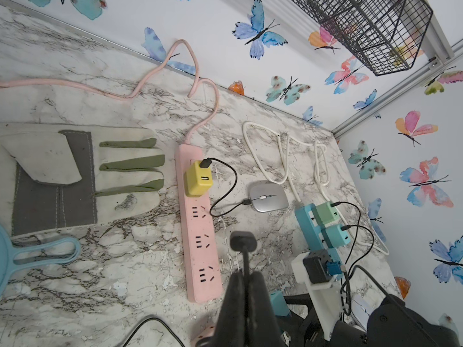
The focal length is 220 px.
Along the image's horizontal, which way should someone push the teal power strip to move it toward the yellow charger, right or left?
Left.

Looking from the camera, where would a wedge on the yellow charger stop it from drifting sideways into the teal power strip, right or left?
Right.

